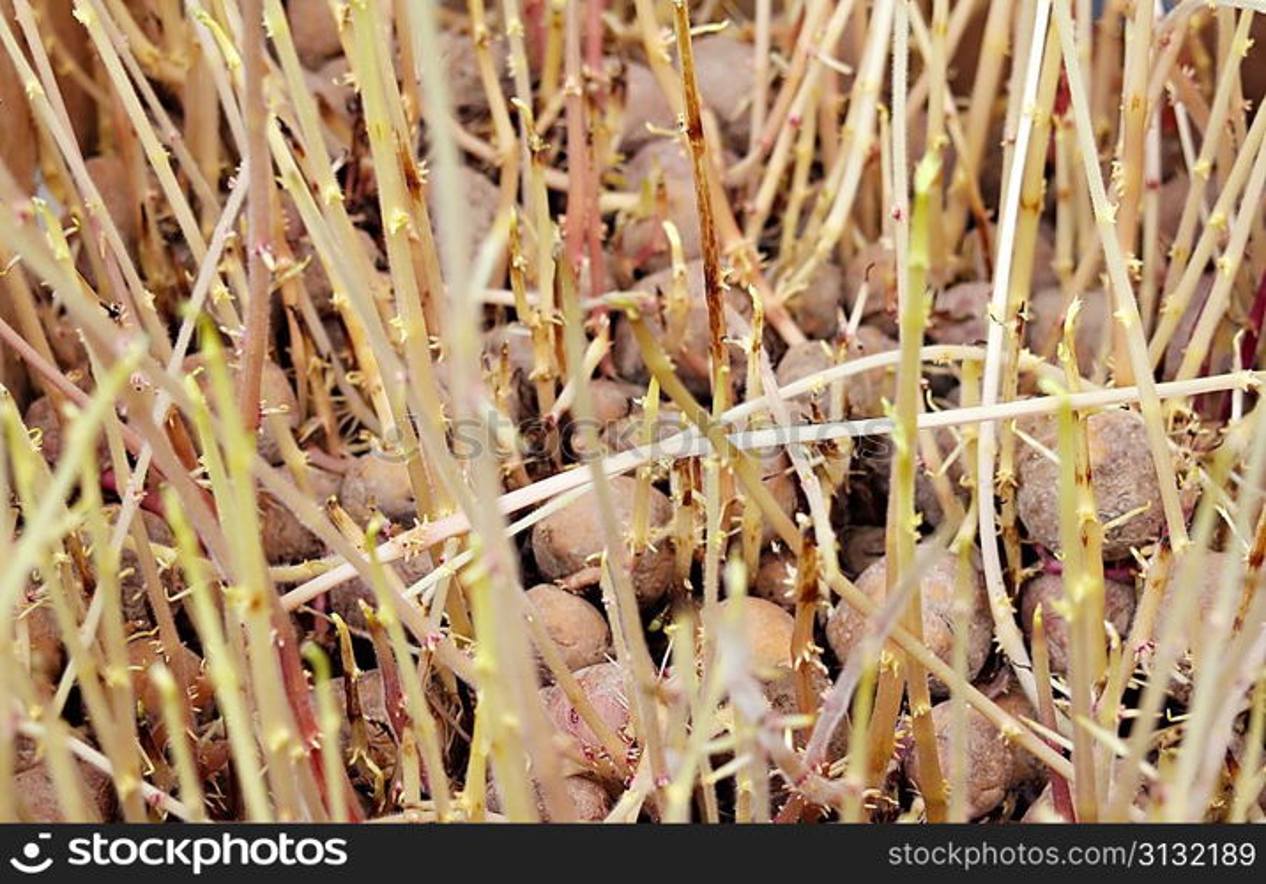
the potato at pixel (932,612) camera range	844 millimeters
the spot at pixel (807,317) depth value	1020 millimeters
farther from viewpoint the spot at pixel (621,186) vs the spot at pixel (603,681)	the spot at pixel (621,186)
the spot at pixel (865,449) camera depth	931 millimeters
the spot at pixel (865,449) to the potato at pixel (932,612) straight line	105 millimeters
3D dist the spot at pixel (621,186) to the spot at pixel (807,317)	118 millimeters
